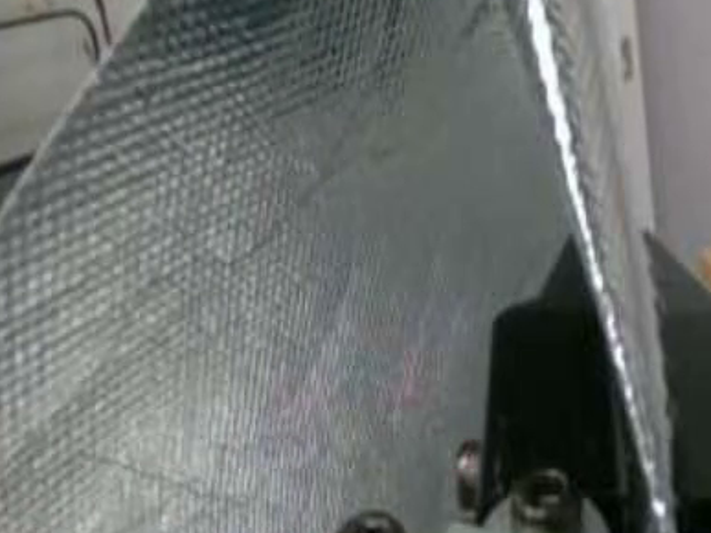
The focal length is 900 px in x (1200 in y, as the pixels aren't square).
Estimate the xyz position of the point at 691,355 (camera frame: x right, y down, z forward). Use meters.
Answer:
(0.042, 0.008, 0.106)

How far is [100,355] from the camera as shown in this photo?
0.544 ft

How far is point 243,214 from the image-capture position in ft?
0.542

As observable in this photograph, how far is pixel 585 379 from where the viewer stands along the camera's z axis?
0.105m

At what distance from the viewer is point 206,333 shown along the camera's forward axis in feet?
0.547

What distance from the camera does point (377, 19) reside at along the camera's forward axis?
155 millimetres

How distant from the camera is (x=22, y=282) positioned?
0.168m

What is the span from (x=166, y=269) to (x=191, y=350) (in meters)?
0.012

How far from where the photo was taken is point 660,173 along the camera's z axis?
1.276m

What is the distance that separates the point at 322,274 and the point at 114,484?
0.146 ft

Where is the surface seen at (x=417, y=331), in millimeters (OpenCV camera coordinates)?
(12, 9, 168)

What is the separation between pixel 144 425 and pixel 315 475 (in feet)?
0.099

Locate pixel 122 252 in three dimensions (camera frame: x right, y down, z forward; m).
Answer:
(-0.039, -0.002, 0.165)

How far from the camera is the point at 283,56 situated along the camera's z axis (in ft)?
0.520

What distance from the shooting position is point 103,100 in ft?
0.534
